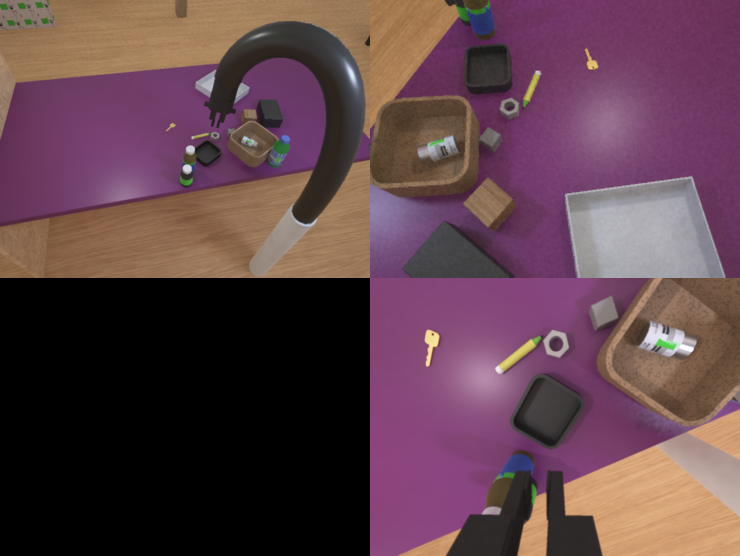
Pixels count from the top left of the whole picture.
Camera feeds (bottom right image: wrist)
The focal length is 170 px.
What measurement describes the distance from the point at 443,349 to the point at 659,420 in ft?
1.18

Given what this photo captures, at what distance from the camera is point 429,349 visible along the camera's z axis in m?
0.27

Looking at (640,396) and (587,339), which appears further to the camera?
(587,339)

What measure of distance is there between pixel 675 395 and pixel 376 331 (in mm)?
472

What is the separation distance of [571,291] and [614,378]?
0.14 m

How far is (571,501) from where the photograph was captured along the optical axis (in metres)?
1.05

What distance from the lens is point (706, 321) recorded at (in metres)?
0.23

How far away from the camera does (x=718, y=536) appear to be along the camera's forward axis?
1.04m

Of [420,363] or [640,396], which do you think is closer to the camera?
[640,396]

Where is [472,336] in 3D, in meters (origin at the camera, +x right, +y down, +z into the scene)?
(-0.124, -0.122, 0.261)

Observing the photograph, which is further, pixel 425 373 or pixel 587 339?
pixel 425 373

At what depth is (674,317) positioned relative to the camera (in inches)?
9.23

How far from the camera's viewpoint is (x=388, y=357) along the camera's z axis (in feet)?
0.91

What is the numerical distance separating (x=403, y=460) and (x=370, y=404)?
0.366ft

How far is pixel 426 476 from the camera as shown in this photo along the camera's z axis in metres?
0.33

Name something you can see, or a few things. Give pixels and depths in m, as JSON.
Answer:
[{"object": "tray", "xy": [546, 411], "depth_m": 0.281}, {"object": "bottle", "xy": [505, 480], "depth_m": 0.222}, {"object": "marker", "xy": [518, 355], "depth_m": 0.252}, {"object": "cube", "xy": [603, 313], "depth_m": 0.217}, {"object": "battery", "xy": [666, 340], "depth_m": 0.214}, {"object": "bin", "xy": [690, 376], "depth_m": 0.253}]

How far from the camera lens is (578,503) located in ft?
3.44

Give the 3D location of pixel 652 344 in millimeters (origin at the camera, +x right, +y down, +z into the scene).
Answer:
(124, -92, 220)
